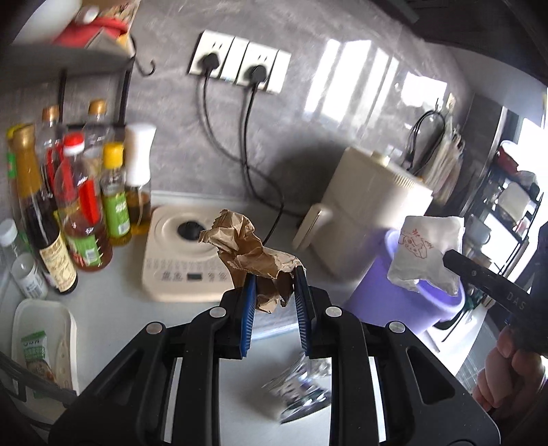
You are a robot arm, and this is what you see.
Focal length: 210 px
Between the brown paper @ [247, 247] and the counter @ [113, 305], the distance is 26 centimetres.
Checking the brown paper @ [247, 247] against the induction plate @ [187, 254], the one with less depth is the brown paper.
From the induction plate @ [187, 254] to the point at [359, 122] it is 49 centimetres.
